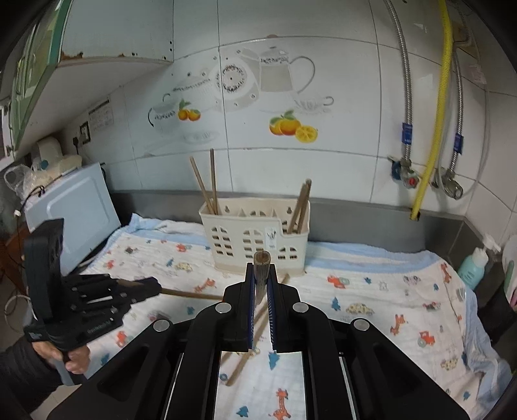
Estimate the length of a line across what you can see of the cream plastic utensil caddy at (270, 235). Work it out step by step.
Actual size ≈ 18.7 cm
Edge pixels: (206, 234), (307, 237)
Size in the image = √((307 - 206)² + (237 - 234)²) = 101 px
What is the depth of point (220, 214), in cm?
40.3
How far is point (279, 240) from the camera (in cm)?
34.2
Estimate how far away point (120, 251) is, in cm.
48.0
